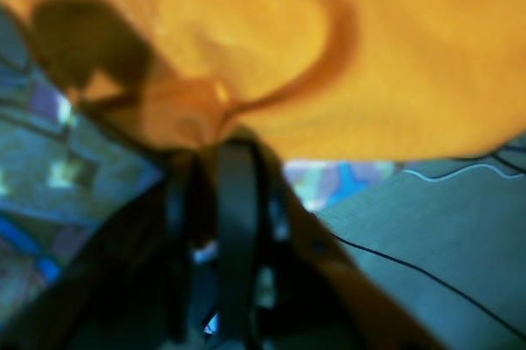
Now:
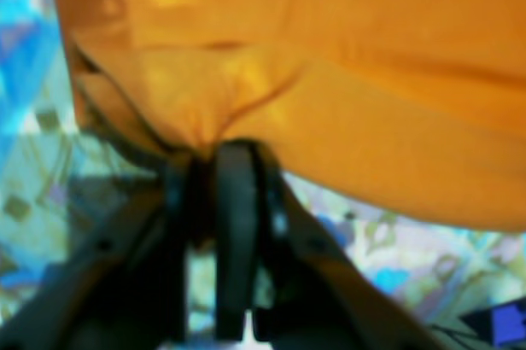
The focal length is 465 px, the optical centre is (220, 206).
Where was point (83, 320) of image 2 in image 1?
on the gripper
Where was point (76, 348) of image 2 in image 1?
on the gripper
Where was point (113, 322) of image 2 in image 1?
on the gripper
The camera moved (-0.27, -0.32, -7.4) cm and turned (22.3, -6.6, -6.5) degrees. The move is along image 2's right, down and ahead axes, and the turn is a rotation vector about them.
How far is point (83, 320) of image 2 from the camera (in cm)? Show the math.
Same point in image 1: it moves with the camera, so can't triangulate
Depth ~ 7.2 cm
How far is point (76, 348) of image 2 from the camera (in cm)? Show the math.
Same point in image 1: it moves with the camera, so can't triangulate
Depth ~ 6.9 cm
